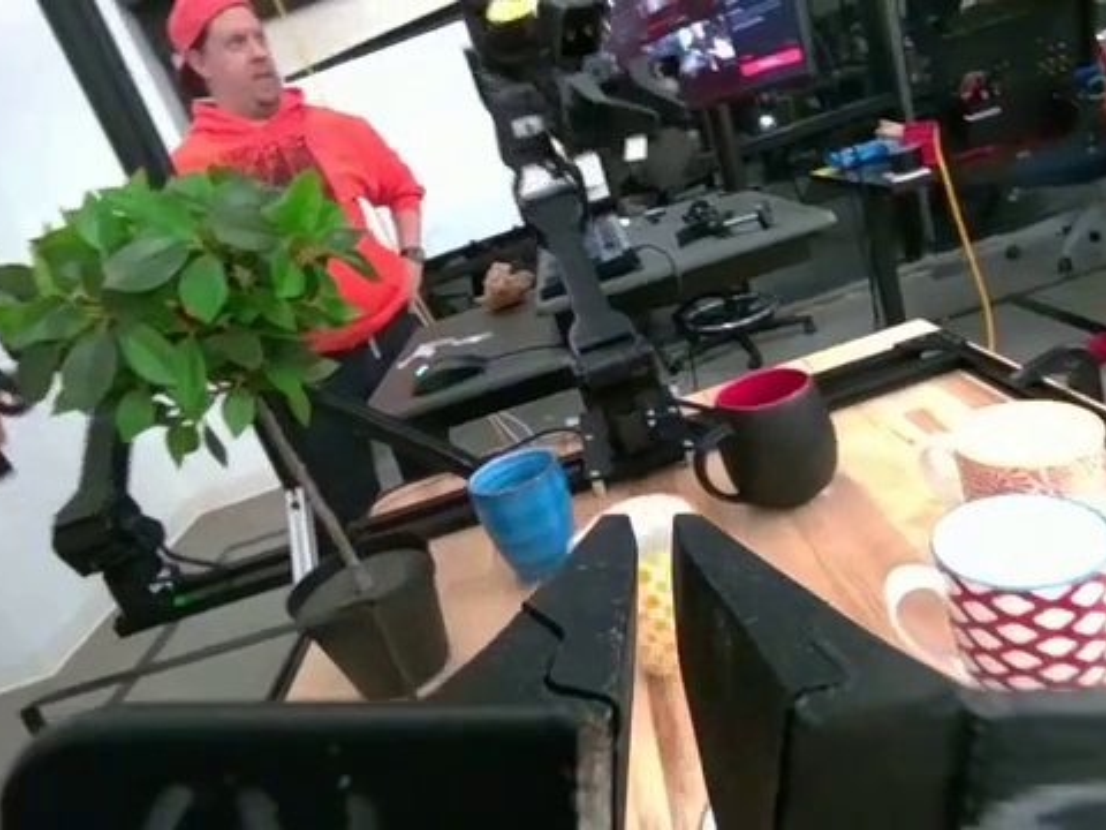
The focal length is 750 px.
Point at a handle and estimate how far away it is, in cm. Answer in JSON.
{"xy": [925, 577], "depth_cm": 39.8}
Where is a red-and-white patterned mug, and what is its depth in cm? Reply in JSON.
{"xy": [1026, 446], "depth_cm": 45.6}
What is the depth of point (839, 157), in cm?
278.0
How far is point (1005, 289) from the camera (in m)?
3.26
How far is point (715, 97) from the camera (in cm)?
116.5
